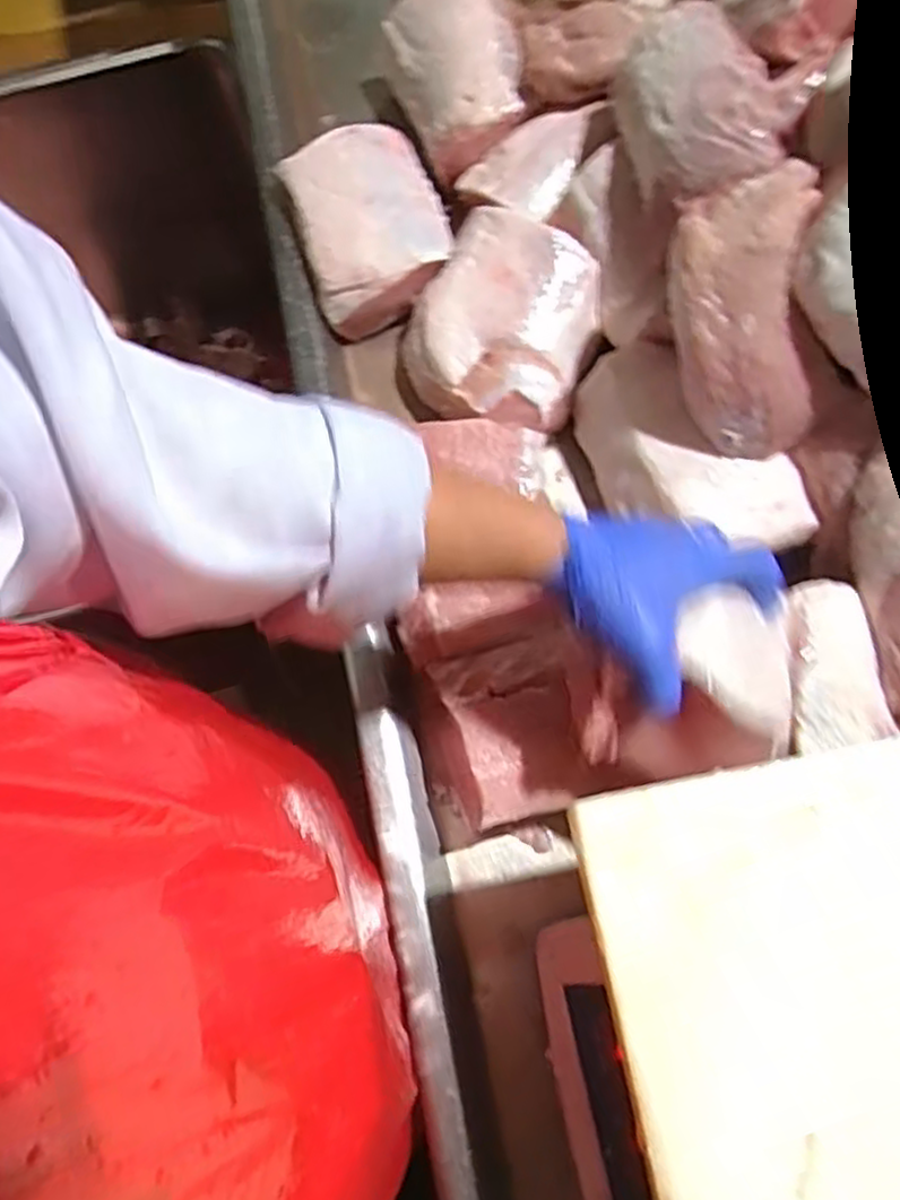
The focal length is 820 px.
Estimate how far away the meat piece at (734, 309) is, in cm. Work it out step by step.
Endpoints: (746, 178), (736, 457)
True size ≈ 18.5 cm
Size in the image = √((746 − 736)² + (457 − 178)²) = 279 px
Depth = focal length × true size / size in the image = 820 × 18.5 / 279 = 54.4 cm
